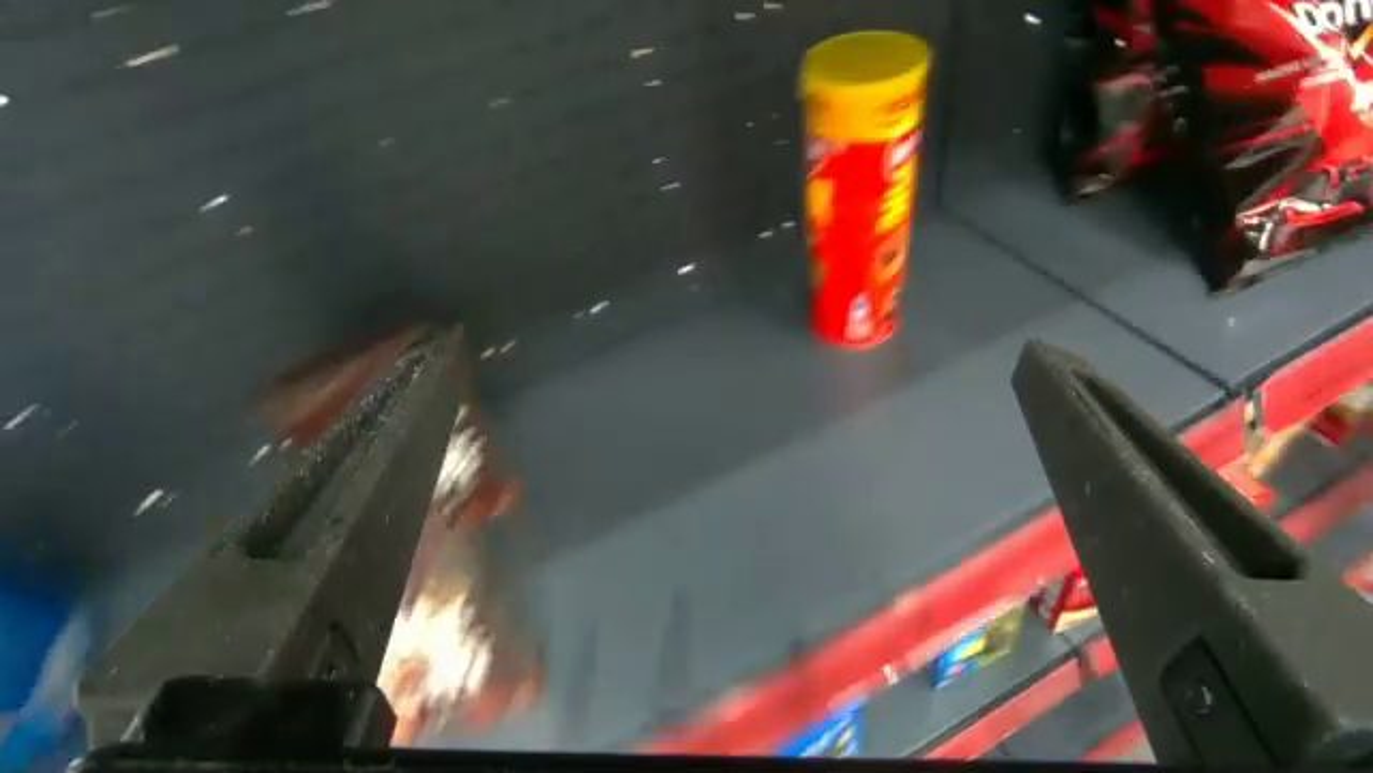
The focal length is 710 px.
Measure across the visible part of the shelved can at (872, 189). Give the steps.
Actual span ≈ 6.5 cm
Edge pixels: (807, 183), (914, 194)
Span in pixels = √((914 - 807)² + (194 - 183)²) = 108 px
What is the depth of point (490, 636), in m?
0.315
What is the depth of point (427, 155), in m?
0.397
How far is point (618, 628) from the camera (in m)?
0.394
